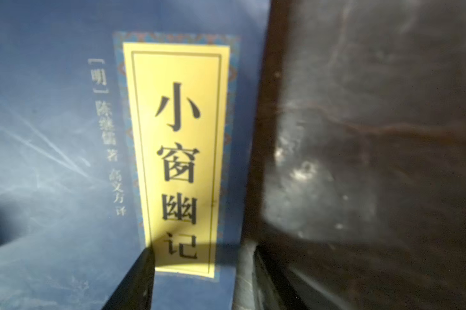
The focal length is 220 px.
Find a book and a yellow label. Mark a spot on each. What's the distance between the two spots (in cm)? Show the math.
Book: pixel (79, 91), depth ≈ 7.1 cm
Yellow label: pixel (177, 75), depth ≈ 6.4 cm
Offset across the image ≈ 3.3 cm
Depth offset = 7.1 - 6.4 = 0.7 cm
Straight-line distance = √(offset across the image² + depth offset²) = √(3.3² + 0.7²) = 3.4 cm
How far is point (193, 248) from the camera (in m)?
0.091
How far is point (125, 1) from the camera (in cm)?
5.9
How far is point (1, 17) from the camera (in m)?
0.066
